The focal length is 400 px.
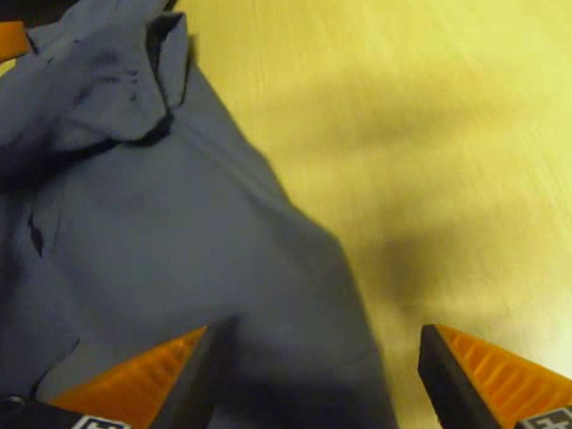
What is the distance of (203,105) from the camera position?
26.6cm

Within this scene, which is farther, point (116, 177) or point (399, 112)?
point (116, 177)

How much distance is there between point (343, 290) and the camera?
187 mm

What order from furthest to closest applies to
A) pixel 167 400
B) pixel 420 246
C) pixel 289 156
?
pixel 289 156 > pixel 420 246 > pixel 167 400

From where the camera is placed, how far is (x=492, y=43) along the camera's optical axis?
0.201 metres

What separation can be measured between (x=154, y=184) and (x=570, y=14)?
1.064ft

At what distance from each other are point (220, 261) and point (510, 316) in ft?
0.503

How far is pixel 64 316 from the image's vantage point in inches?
9.54

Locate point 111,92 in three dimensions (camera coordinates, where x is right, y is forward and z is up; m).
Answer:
(-0.141, 0.276, 0.106)

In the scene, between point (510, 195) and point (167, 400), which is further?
point (510, 195)

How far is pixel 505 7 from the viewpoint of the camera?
20.5cm

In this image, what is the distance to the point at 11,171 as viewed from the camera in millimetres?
299

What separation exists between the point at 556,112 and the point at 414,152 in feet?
0.288

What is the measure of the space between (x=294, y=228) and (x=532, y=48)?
7.65 inches

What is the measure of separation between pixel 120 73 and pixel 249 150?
6.03 inches

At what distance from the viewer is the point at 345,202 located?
0.673ft

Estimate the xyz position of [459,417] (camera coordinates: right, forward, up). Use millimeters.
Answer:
(48, 91, -68)

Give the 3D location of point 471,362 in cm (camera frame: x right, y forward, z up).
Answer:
(5.8, 10.8, -5.6)

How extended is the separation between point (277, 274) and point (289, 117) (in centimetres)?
11.3

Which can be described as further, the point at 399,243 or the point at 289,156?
the point at 289,156

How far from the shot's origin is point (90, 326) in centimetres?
23.1

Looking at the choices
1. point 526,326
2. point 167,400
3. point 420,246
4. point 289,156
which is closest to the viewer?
point 167,400

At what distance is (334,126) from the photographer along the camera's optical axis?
22.6cm
